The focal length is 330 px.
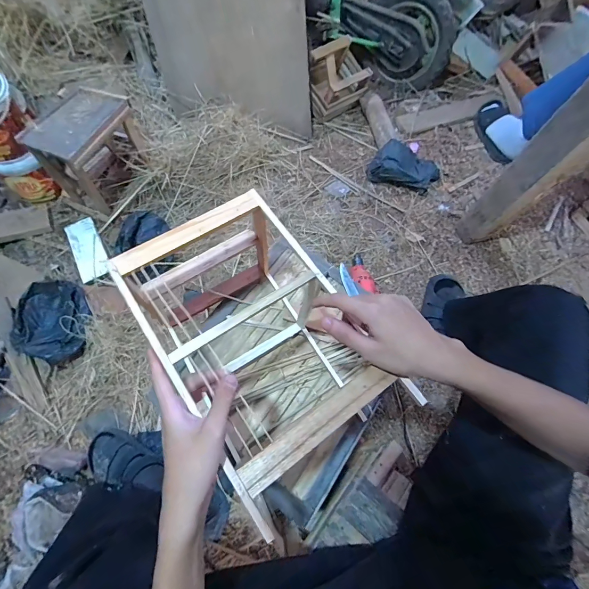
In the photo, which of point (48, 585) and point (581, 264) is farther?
point (581, 264)

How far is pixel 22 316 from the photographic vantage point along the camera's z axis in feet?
3.002

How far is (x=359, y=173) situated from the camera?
1.230m

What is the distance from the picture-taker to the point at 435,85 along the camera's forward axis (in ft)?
4.662

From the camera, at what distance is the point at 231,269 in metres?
1.072

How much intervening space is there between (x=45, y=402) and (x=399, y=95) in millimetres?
1700

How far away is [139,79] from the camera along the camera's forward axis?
1.231 meters

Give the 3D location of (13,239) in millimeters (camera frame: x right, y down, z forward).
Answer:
(-919, -179, 1071)

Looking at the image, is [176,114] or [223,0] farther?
[176,114]

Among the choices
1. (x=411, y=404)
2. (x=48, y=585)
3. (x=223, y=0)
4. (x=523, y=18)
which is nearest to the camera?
(x=48, y=585)

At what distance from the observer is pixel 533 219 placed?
1087 mm

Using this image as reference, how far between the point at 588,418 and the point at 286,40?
1.261m

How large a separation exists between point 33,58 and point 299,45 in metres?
1.005

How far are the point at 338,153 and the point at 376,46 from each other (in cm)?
48.6

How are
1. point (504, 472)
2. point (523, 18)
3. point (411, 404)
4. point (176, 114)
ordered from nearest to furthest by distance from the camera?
1. point (504, 472)
2. point (411, 404)
3. point (176, 114)
4. point (523, 18)

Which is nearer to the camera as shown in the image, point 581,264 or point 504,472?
point 504,472

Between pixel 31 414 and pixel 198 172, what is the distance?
866 millimetres

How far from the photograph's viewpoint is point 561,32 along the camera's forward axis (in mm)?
1103

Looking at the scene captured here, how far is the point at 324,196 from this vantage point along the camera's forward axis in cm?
119.4

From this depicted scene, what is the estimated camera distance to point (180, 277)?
1.674ft

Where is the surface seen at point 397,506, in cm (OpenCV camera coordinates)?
(18.0, 37.0, 57.1)

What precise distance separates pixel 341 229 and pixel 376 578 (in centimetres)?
90.2

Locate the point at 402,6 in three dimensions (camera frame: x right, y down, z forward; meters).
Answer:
(0.406, -1.085, 1.233)
